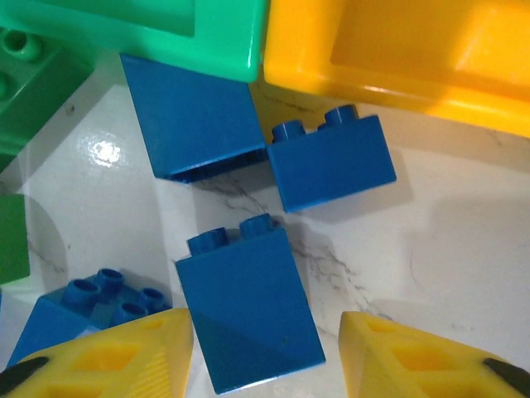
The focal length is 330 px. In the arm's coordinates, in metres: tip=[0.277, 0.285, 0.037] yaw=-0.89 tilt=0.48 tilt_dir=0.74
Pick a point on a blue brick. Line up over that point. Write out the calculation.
Blue brick: pixel (248, 315)
Going straight down, the gripper lands at: (266, 327)
Gap right in the image ≈ -0.005 m
Gap up in the image ≈ 0.005 m
Image right, in the arm's axes = (cos(yaw), sin(yaw)) = (cos(-0.89), sin(-0.89)) = (0.629, -0.777)
Image up, in the arm's axes = (-sin(yaw), cos(yaw)) = (0.777, 0.629)
Move = gap right × image right + gap up × image up = -0.005 × (0.629, -0.777) + 0.005 × (0.777, 0.629) = (0.001, 0.007) m
New position = tip + move = (0.277, 0.285) + (0.001, 0.007) = (0.278, 0.292) m
Distance to move = √(0.001² + 0.007²) = 0.007 m
Lined up already (within 0.02 m)? 0.007 < 0.02, so yes
